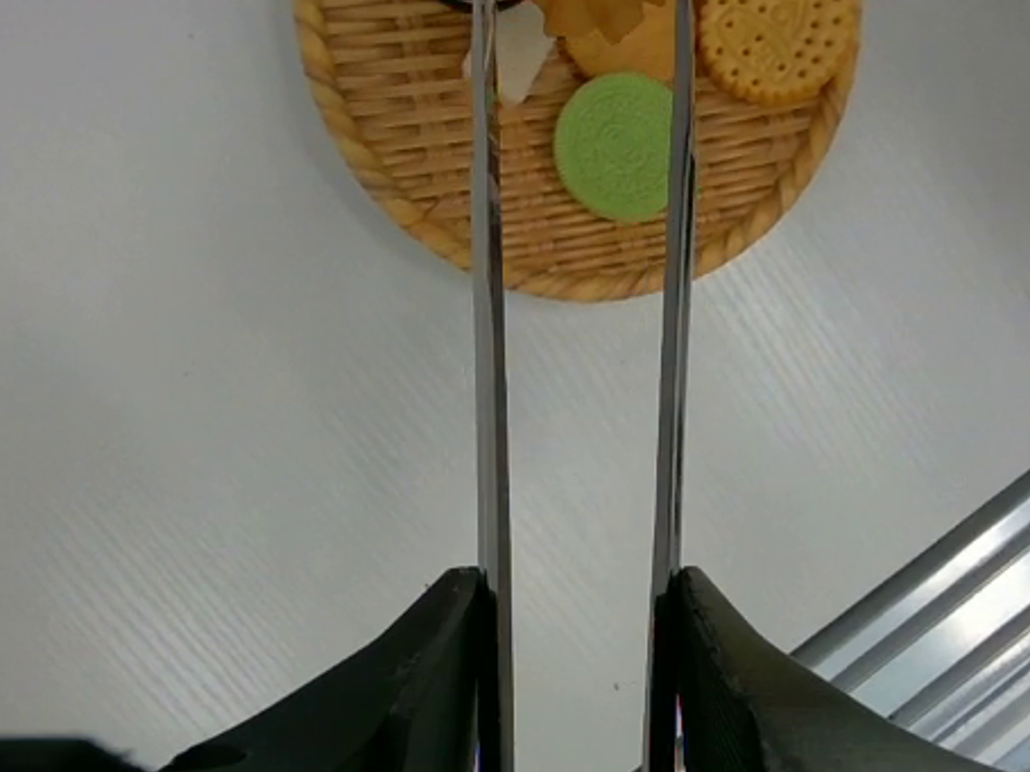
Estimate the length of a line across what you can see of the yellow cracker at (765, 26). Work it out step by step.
Actual size ≈ 5.0 cm
Opposite edges: (698, 26), (859, 26)
Apparent size = 859 - 698 = 161 px
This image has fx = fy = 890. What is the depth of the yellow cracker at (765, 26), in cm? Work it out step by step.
Depth = focal length * actual size / apparent size = 890 * 5.0 / 161 = 27.6 cm
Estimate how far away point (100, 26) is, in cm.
26.9
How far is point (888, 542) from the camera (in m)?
0.344
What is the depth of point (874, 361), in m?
0.329
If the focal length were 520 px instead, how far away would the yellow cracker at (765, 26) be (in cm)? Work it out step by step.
Depth = focal length * actual size / apparent size = 520 * 5.0 / 161 = 16.1 cm
